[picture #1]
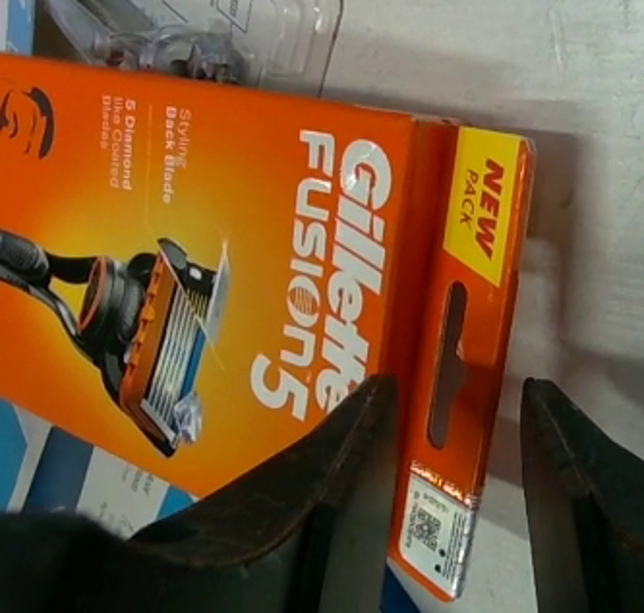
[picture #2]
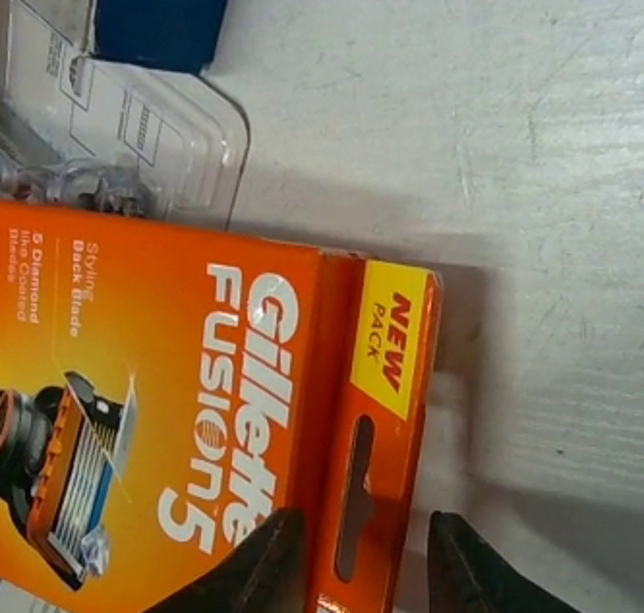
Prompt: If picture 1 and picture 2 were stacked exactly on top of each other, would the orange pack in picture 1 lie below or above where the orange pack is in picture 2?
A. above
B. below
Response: A.

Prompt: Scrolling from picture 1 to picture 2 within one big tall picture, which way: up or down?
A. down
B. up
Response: B.

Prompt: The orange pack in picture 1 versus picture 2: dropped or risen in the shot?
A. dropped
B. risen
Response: B.

